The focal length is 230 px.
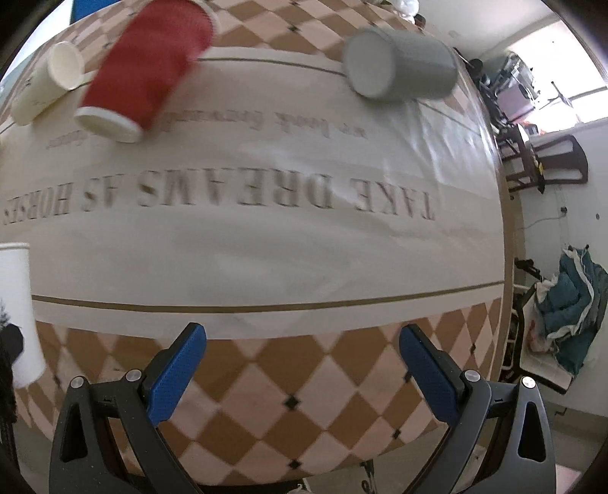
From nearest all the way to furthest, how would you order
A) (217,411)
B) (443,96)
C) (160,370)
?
1. (160,370)
2. (217,411)
3. (443,96)

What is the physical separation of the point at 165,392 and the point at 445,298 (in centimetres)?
25.3

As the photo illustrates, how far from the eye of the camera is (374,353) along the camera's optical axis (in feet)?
0.622

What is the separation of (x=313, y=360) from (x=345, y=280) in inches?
2.75

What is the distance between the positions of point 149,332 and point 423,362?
176 mm

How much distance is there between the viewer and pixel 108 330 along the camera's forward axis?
0.131m

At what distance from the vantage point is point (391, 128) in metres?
0.200

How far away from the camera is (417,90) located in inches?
6.25

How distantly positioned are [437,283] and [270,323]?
169 millimetres

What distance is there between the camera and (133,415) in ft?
0.142

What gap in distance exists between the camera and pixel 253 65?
0.536 ft

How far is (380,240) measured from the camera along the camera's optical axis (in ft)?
0.629

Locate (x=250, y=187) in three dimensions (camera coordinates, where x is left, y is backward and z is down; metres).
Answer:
(0.037, -0.164, -0.052)

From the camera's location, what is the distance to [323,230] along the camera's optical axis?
17.8 cm

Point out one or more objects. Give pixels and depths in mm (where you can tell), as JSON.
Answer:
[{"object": "red ribbed cup", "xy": [144, 68]}, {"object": "grey cup", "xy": [399, 65]}, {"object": "chair", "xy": [543, 160]}, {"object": "tablecloth", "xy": [266, 247], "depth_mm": 167}]

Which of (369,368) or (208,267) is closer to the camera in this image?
(208,267)

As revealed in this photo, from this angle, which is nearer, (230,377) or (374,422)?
(230,377)

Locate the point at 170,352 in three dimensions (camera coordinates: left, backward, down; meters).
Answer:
(0.054, -0.080, 0.039)
